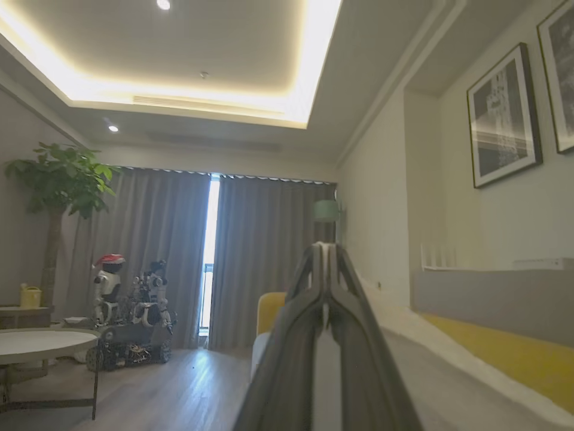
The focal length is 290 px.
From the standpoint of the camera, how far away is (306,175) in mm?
3850

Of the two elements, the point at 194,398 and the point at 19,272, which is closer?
the point at 194,398

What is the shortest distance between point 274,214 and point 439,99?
7.553 ft

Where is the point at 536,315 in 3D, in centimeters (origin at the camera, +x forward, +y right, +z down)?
(85.5, 83.4, 33.5)

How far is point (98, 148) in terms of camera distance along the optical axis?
3.72 m

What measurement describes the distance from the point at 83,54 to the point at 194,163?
1460mm

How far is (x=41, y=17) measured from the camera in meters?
2.24

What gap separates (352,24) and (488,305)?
1.82 m

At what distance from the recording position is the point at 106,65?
2.73m

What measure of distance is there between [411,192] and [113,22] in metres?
2.42

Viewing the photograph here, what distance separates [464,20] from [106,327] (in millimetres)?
3503

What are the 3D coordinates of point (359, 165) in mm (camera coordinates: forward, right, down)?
(2964, 740, -513)

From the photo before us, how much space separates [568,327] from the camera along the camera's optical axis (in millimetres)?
743

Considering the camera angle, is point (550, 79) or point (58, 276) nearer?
point (550, 79)

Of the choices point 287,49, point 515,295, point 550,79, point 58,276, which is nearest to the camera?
point 515,295

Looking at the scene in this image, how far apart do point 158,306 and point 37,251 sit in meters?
1.20

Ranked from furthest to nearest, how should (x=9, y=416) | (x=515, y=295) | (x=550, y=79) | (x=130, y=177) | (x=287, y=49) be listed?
1. (x=130, y=177)
2. (x=287, y=49)
3. (x=9, y=416)
4. (x=550, y=79)
5. (x=515, y=295)

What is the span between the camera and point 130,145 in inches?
147.80

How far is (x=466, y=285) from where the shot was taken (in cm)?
123.3

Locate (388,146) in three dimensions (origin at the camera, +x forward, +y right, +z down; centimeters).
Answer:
(224.1, 79.4, -53.9)

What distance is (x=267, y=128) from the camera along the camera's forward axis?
327.9 centimetres

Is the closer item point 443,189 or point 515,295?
point 515,295

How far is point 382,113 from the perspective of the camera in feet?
7.87
